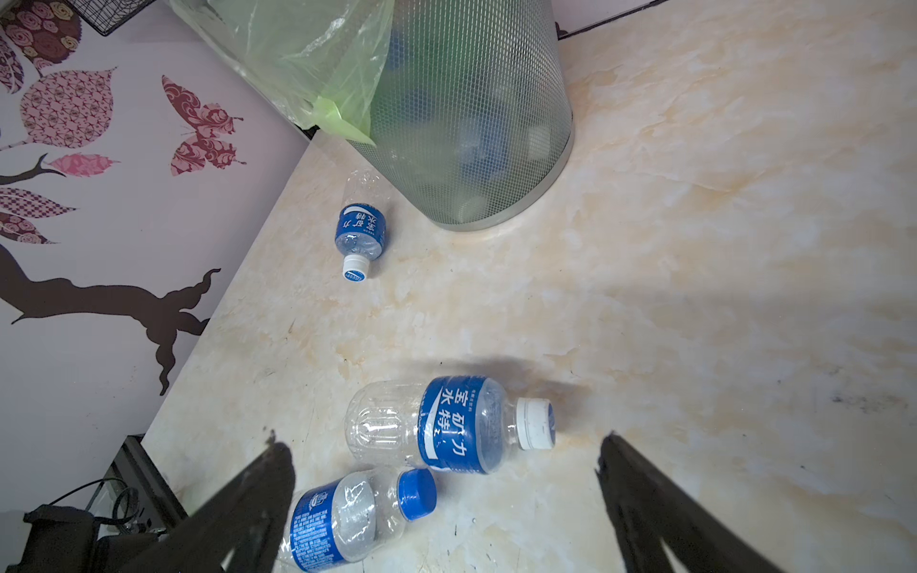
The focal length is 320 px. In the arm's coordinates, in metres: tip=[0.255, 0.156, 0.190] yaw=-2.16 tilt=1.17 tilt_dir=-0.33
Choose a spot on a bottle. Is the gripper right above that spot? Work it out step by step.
Bottle: at (450, 424)
Spot straight below the gripper: (575, 491)
Gap right in the image ≈ -0.061 m
Gap up in the image ≈ 0.036 m
Image right, in the arm's axes = (cos(yaw), sin(yaw)) = (cos(-2.16), sin(-2.16)) = (-0.556, -0.831)
Image up, in the arm's axes = (-sin(yaw), cos(yaw)) = (0.831, -0.556)
Move = gap right × image right + gap up × image up = -0.061 × (-0.556, -0.831) + 0.036 × (0.831, -0.556) = (0.064, 0.031) m
Target = tip + move = (0.255, 0.156) + (0.064, 0.031) = (0.319, 0.187) m
Distance to move = √(0.064² + 0.031²) = 0.071 m
Lined up (within 0.02 m)? 0.071 ≥ 0.02, so no
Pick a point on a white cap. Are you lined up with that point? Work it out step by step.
White cap: at (533, 408)
Spot straight below the gripper: (575, 491)
Gap right in the image ≈ -0.008 m
Gap up in the image ≈ 0.043 m
Image right, in the arm's axes = (cos(yaw), sin(yaw)) = (cos(-2.16), sin(-2.16)) = (-0.556, -0.831)
Image up, in the arm's axes = (-sin(yaw), cos(yaw)) = (0.831, -0.556)
Move = gap right × image right + gap up × image up = -0.008 × (-0.556, -0.831) + 0.043 × (0.831, -0.556) = (0.040, -0.017) m
Target = tip + move = (0.255, 0.156) + (0.040, -0.017) = (0.295, 0.139) m
Distance to move = √(0.040² + (-0.017)²) = 0.043 m
Lined up (within 0.02 m)? 0.043 ≥ 0.02, so no
